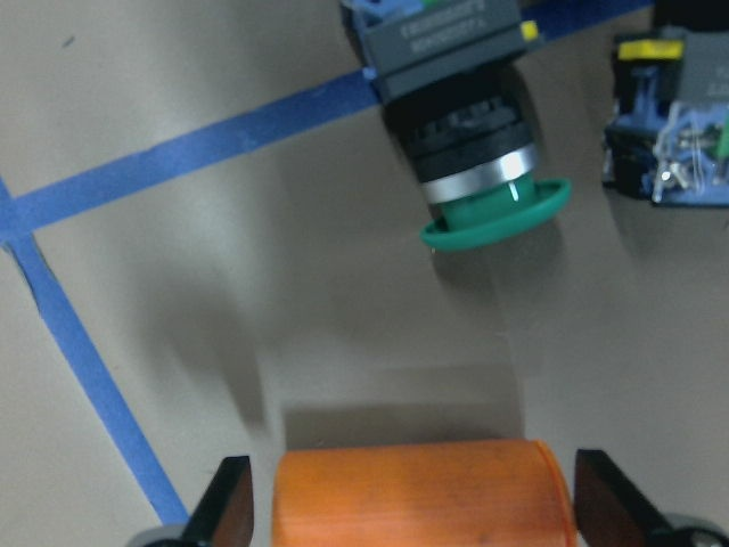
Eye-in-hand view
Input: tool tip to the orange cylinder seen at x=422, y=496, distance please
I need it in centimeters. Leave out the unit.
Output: 1.8
